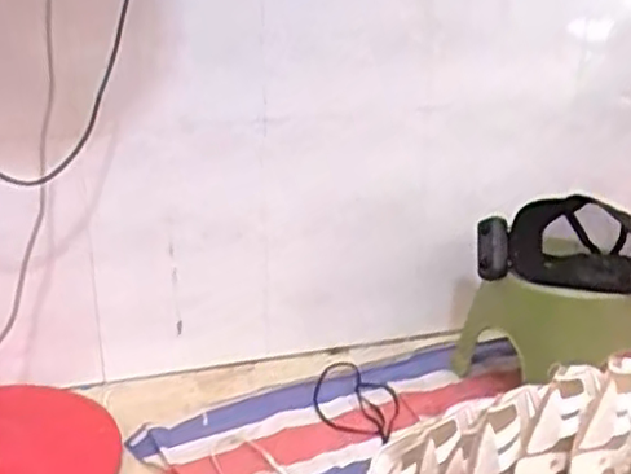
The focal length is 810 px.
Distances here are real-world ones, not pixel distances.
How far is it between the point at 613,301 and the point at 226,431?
2.184 ft

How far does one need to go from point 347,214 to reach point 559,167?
422 mm

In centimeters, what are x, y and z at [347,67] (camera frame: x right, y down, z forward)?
(5.5, -29.2, 141.1)

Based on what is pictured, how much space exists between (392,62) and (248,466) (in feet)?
2.379

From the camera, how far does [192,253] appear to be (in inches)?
62.56

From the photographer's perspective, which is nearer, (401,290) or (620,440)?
(620,440)

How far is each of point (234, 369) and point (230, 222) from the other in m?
0.296

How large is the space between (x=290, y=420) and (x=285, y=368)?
206 millimetres

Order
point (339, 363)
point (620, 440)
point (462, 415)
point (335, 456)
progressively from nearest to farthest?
point (620, 440) → point (462, 415) → point (335, 456) → point (339, 363)

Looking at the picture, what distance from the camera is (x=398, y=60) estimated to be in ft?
4.697

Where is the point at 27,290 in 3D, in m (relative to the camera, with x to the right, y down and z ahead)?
(-0.541, 0.101, 1.520)

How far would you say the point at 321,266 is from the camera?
1.647 meters

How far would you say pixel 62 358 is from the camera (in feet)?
5.229

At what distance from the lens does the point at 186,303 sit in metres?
1.617

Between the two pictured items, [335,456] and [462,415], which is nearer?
[462,415]

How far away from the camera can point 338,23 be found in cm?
132.0

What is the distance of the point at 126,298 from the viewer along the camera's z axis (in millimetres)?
1573

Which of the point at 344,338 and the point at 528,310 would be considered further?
the point at 344,338

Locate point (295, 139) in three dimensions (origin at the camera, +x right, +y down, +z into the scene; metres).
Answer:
(-0.037, -0.178, 1.484)

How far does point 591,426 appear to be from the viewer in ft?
2.591

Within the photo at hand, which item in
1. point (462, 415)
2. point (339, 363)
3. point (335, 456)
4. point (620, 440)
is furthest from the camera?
point (339, 363)

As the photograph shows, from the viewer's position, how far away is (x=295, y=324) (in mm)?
1684

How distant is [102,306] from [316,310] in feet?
1.399
